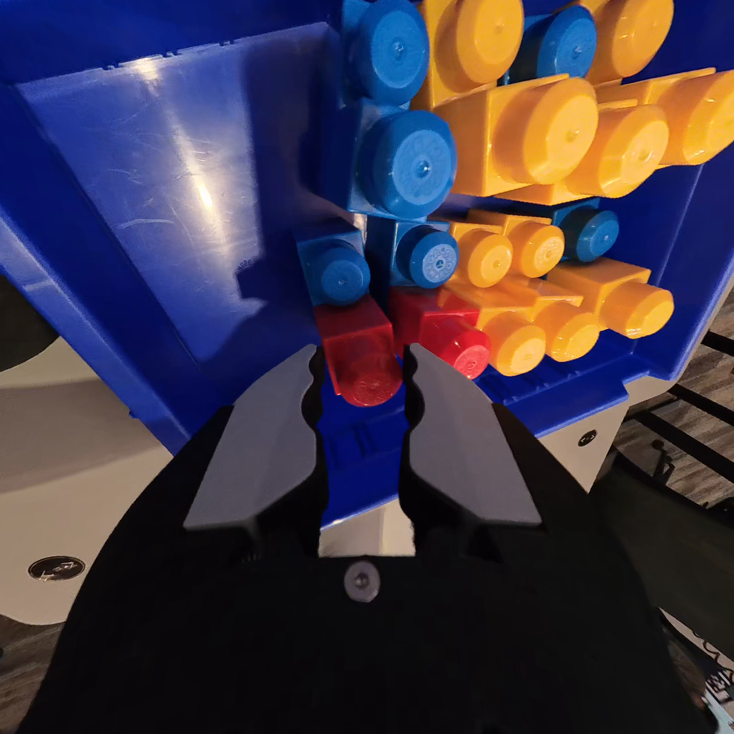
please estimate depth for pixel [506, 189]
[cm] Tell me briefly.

The camera depth at pixel [506, 189] is 11.8 centimetres.

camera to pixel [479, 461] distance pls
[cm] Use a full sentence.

Seen from the camera, pixel [479, 461] lies at a depth of 7.6 centimetres.

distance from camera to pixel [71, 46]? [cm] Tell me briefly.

The range from the camera to pixel [71, 46] is 10.5 centimetres.

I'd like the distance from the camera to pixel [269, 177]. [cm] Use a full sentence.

The estimated depth of pixel [269, 177] from the camera is 15.8 centimetres.

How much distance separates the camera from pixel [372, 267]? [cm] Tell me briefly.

The camera is separated from pixel [372, 267] by 17.7 centimetres.

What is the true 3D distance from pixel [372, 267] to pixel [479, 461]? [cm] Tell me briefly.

Pixel [372, 267] and pixel [479, 461] sit about 13.1 centimetres from each other.

